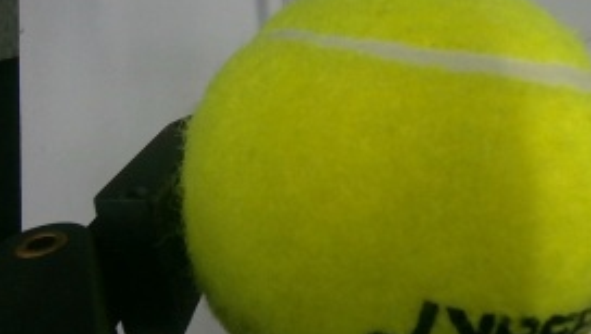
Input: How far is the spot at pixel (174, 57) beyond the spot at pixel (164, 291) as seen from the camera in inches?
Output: approx. 5.8 inches
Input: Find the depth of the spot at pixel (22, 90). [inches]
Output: approx. 9.4 inches
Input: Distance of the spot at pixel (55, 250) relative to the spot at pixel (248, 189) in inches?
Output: approx. 1.3 inches
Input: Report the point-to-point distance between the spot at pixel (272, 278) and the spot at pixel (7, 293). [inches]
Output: approx. 1.3 inches
